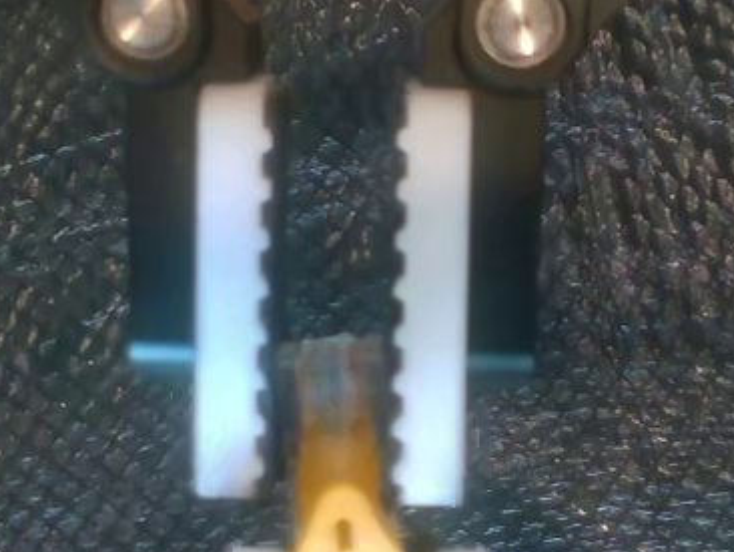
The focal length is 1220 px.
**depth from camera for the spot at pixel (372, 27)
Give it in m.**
0.442

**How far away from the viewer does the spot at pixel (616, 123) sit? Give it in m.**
0.426

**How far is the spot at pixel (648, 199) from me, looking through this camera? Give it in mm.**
421

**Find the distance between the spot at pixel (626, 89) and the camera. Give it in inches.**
16.8

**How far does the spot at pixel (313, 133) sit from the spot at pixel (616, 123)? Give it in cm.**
10.6

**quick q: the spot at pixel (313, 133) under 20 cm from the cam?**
no

